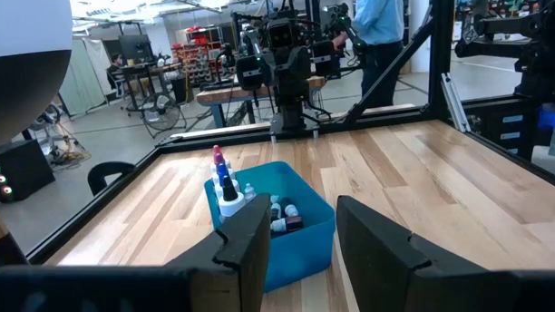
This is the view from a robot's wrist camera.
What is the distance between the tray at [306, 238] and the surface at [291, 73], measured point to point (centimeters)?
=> Approx. 34.6 cm
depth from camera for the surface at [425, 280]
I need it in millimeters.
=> Approx. 54 mm
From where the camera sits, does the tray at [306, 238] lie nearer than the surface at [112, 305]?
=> Nope
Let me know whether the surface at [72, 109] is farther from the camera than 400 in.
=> Nope
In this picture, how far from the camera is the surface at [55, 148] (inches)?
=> Approx. 142.6 in
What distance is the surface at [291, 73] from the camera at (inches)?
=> Approx. 21.7 in
